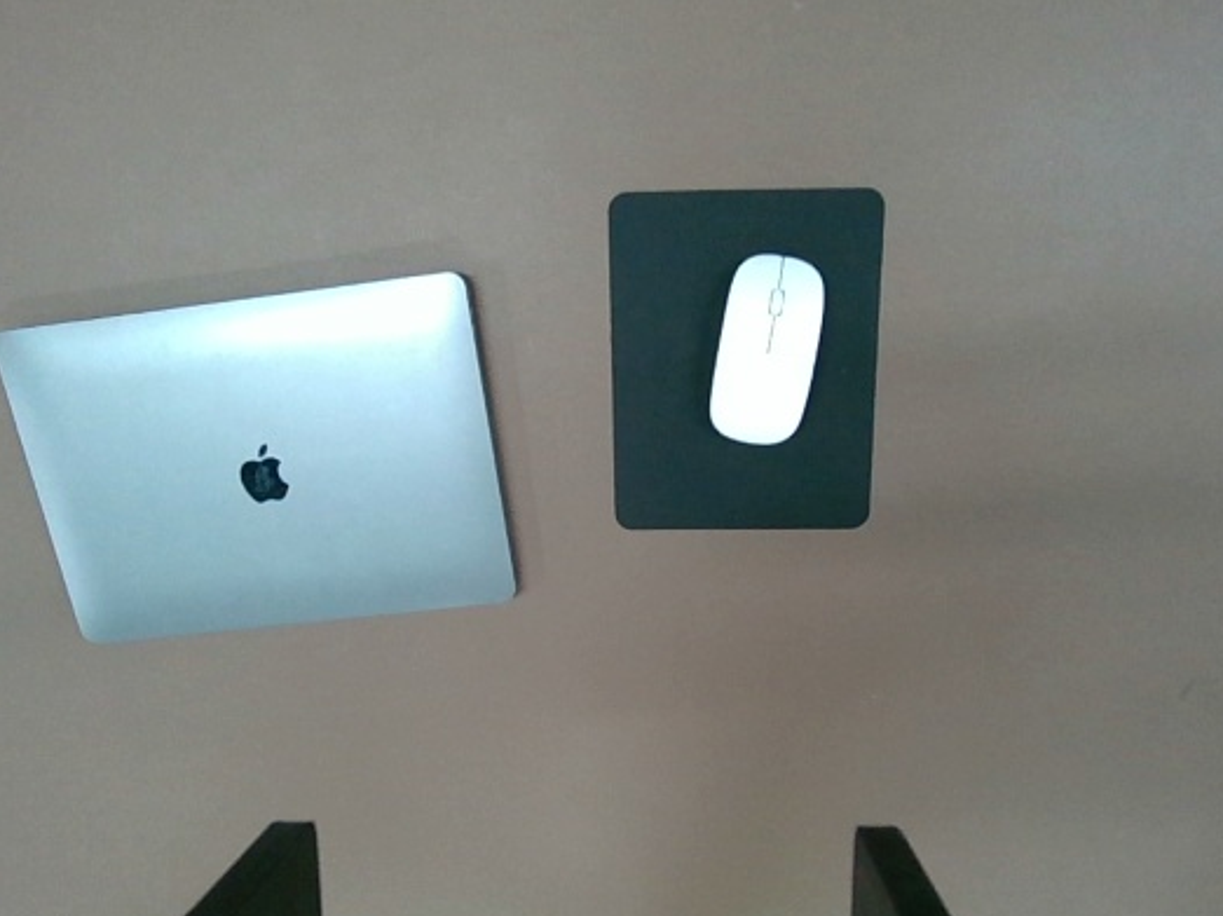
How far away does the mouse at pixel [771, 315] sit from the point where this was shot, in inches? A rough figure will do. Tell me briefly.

The camera is separated from the mouse at pixel [771, 315] by 21 inches.

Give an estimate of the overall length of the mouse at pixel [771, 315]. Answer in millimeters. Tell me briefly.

The length of the mouse at pixel [771, 315] is about 113 millimeters.

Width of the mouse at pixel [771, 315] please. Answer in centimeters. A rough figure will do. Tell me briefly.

The mouse at pixel [771, 315] is approximately 6 centimeters in width.

